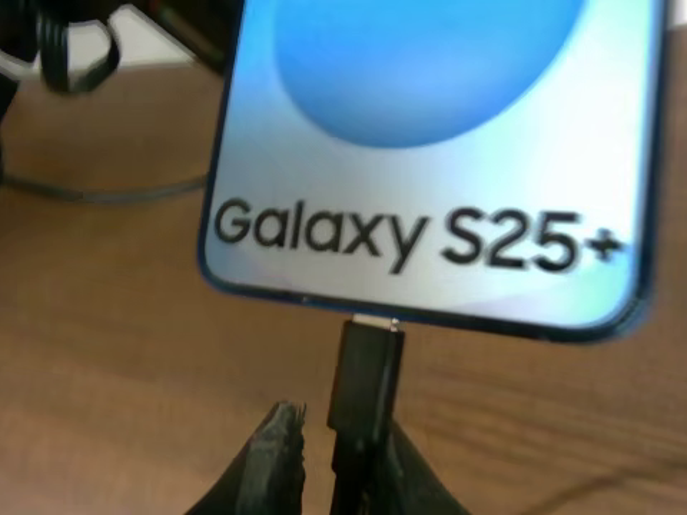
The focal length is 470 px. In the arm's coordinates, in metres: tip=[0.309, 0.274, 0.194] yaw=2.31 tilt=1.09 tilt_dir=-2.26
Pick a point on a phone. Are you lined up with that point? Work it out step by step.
Phone: pixel (434, 169)
Spot straight below the gripper: below the picture
Offset right in the picture ≈ 0.028 m
Offset up in the picture ≈ 0.026 m
Picture right, in the arm's axes = (cos(yaw), sin(yaw)) = (cos(2.31), sin(2.31)) = (-0.674, 0.739)
Picture up, in the arm's axes = (-sin(yaw), cos(yaw)) = (-0.739, -0.674)
Move = offset right * picture right + offset up * picture up = 0.028 * (-0.674, 0.739) + 0.026 * (-0.739, -0.674) = (-0.038, 0.003) m
New position = tip + move = (0.309, 0.274) + (-0.038, 0.003) = (0.271, 0.277) m
Distance to move = sqrt((-0.038)^2 + 0.003^2) = 0.038 m
Lined up (within 0.02 m)? 0.038 >= 0.02, so no
